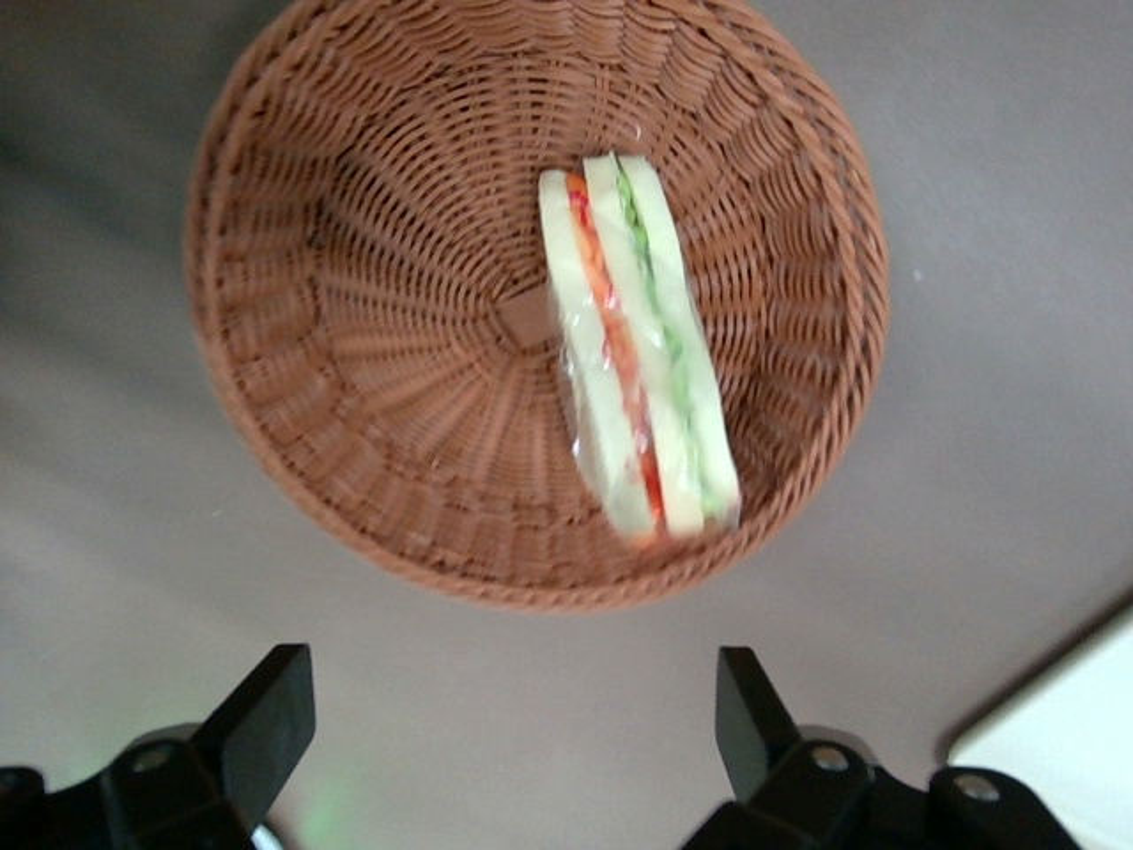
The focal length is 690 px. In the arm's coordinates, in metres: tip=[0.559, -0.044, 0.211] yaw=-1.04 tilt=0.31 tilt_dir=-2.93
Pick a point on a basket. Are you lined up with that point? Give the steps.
Basket: pixel (363, 243)
Where the gripper would land: (584, 357)
Gap right in the picture ~ -0.102 m
Gap up in the picture ~ 0.059 m
Picture right, in the arm's axes = (cos(yaw), sin(yaw)) = (cos(-1.04), sin(-1.04)) = (0.506, -0.862)
Picture up, in the arm's axes = (-sin(yaw), cos(yaw)) = (0.862, 0.506)
Move = gap right * picture right + gap up * picture up = -0.102 * (0.506, -0.862) + 0.059 * (0.862, 0.506) = (-0.001, 0.118) m
Goal = tip + move = (0.559, -0.044) + (-0.001, 0.118) = (0.558, 0.074) m
Length of the move = sqrt((-0.001)**2 + 0.118**2) = 0.118 m
Lined up (within 0.02 m)? 0.118 >= 0.02, so no
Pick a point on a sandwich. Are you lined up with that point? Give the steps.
Sandwich: pixel (650, 447)
Where the gripper would land: (584, 357)
Gap right in the picture ~ 0.032 m
Gap up in the picture ~ 0.010 m (measured parallel to the ground, though from here the point appears below the landing spot)
Picture right, in the arm's axes = (cos(yaw), sin(yaw)) = (cos(-1.04), sin(-1.04)) = (0.506, -0.862)
Picture up, in the arm's axes = (-sin(yaw), cos(yaw)) = (0.862, 0.506)
Move = gap right * picture right + gap up * picture up = 0.032 * (0.506, -0.862) + 0.010 * (0.862, 0.506) = (0.025, -0.023) m
Goal = tip + move = (0.559, -0.044) + (0.025, -0.023) = (0.584, -0.067) m
Length of the move = sqrt(0.025**2 + (-0.023)**2) = 0.034 m
Lined up (within 0.02 m)? 0.034 >= 0.02, so no
